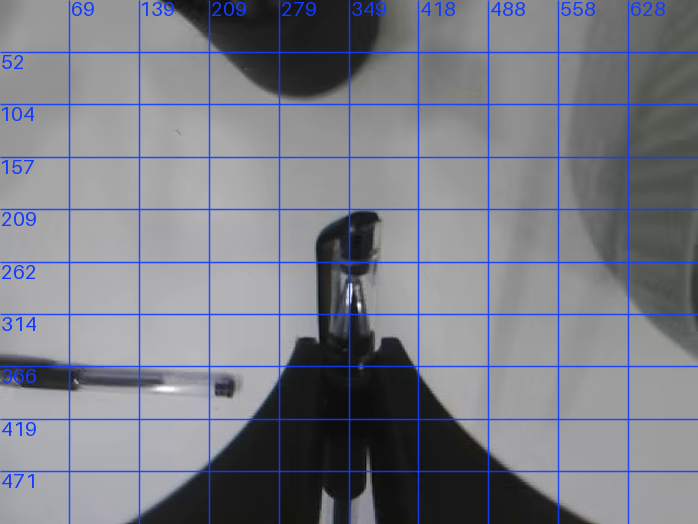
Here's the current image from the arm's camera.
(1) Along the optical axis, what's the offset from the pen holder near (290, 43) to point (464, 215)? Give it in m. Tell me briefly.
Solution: Something like 0.077 metres.
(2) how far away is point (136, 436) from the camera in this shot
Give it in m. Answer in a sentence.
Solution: That's 0.287 metres.
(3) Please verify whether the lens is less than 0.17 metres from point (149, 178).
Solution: No
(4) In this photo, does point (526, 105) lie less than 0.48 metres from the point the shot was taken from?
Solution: Yes
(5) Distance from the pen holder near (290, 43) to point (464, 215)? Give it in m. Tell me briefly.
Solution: Roughly 0.123 metres.
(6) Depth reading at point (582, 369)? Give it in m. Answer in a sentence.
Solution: It's 0.264 metres away.
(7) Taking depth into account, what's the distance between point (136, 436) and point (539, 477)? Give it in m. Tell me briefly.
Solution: About 0.209 metres.
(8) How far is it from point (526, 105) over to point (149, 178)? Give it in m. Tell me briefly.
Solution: Estimated: 0.192 metres.
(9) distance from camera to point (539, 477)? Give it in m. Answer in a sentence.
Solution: That's 0.269 metres.
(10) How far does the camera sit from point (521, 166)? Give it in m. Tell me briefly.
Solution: Depth: 0.260 metres.
